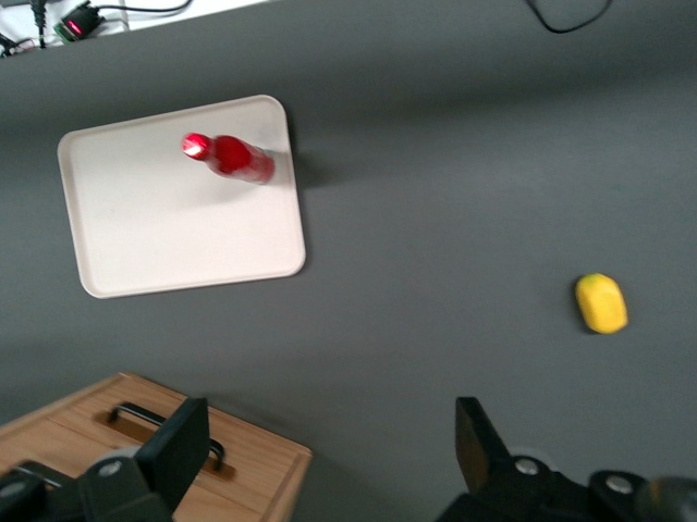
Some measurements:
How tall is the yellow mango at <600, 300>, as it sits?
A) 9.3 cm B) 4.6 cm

B

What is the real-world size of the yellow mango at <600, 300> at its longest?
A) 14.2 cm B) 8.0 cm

B

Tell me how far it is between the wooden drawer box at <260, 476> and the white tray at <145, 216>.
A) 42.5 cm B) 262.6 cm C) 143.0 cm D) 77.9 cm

A

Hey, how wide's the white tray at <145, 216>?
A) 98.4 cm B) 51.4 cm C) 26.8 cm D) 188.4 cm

C

